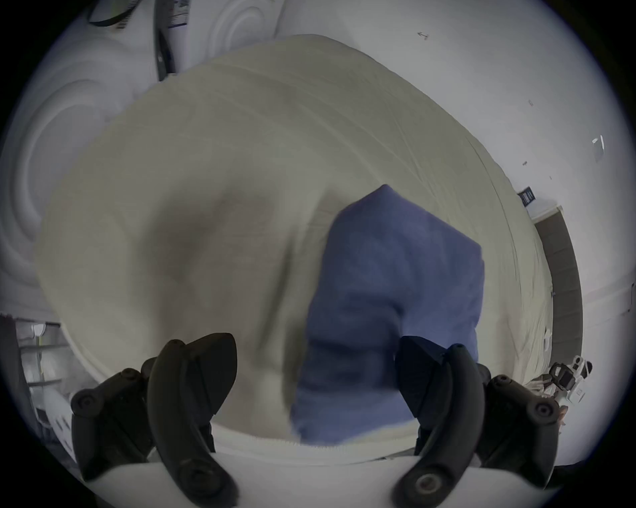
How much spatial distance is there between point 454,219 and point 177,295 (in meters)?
0.372

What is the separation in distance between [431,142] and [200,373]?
498mm

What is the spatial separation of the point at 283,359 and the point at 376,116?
38.8 cm

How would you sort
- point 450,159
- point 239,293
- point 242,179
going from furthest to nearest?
1. point 450,159
2. point 242,179
3. point 239,293

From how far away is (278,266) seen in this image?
152 millimetres

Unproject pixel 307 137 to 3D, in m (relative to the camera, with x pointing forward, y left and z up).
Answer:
(0.200, 0.012, 0.140)

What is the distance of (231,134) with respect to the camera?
17.1 centimetres

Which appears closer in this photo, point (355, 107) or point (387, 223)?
point (387, 223)

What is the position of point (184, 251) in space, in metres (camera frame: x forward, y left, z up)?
(0.130, 0.109, 0.002)

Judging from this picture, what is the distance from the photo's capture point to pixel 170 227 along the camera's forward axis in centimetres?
13.0

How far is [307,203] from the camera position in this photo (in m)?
0.175

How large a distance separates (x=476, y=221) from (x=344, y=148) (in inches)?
12.09

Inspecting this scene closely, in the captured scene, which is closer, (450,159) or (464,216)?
(464,216)

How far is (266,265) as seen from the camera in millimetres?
148

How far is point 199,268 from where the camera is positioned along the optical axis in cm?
13.1

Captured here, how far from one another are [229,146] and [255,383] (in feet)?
0.735

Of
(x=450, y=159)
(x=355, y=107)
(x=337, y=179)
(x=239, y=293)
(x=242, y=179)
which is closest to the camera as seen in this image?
(x=239, y=293)

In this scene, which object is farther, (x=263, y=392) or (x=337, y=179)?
(x=337, y=179)

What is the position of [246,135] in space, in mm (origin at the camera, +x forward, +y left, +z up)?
(176, 80, 133)

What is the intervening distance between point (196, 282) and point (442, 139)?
1.926ft

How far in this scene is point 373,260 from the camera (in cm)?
10.6

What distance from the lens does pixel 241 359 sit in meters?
0.124

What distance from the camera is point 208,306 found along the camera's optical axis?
12.6cm
